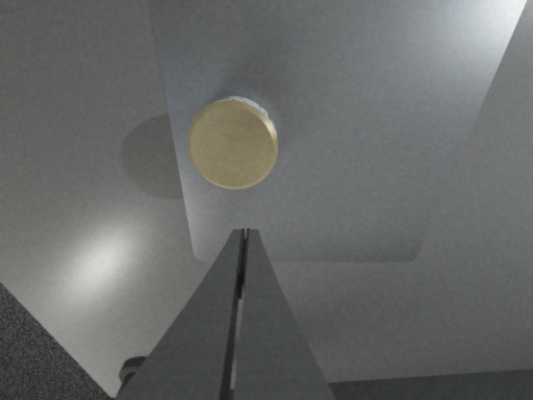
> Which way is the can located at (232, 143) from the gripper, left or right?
left
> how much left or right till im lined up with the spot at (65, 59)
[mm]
left 170 millimetres
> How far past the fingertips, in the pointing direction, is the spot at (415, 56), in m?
0.154 metres
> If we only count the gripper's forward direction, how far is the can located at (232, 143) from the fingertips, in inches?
4.6 inches
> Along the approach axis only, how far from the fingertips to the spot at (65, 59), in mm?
155 millimetres
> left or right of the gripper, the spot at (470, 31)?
right
